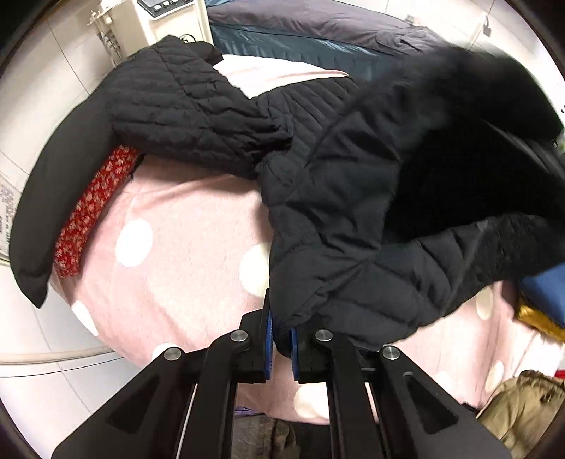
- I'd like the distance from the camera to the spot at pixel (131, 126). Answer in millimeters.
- Its depth is about 216 millimeters.
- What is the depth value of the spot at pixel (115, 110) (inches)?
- I'd say 8.1 inches.
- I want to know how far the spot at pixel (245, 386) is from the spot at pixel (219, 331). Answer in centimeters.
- roughly 8.0 centimeters
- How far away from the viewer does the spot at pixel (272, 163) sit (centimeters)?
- Roughly 24.6 centimeters from the viewpoint.
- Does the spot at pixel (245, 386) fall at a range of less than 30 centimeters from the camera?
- yes
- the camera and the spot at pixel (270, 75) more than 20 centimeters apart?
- yes
